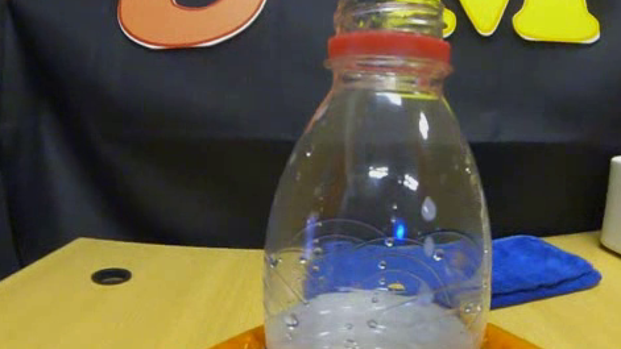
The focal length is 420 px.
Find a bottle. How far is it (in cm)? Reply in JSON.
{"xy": [379, 244], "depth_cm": 8.6}
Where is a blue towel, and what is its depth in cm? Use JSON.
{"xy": [537, 270], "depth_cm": 42.3}
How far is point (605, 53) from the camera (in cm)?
55.3
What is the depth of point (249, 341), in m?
0.119
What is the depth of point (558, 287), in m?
0.404
